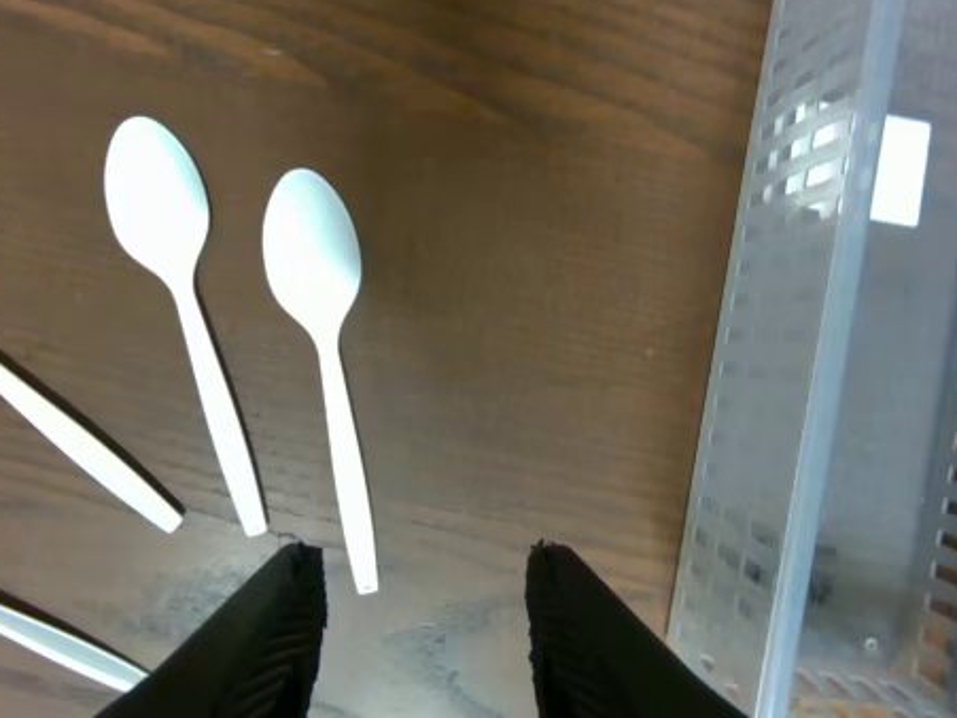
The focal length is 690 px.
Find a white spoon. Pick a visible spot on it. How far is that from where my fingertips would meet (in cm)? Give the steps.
Where the fingertips would meet: pixel (409, 581), depth ≈ 9.5 cm
White spoon: pixel (153, 185), depth ≈ 26.9 cm
Ahead = object depth - fingertip depth = 26.9 - 9.5 = 17.4 cm
Right of the fingertips ≈ -10.2 cm
Down from the fingertips ≈ -9.3 cm
Total distance = √(ahead² + right² + down²) = √(17.4² + (-10.2)² + (-9.3)²) = 22.2 cm
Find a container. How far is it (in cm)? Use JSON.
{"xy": [885, 572], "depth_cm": 29.4}
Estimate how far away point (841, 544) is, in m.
0.29
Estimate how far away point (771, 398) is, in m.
0.23
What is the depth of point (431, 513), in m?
0.28
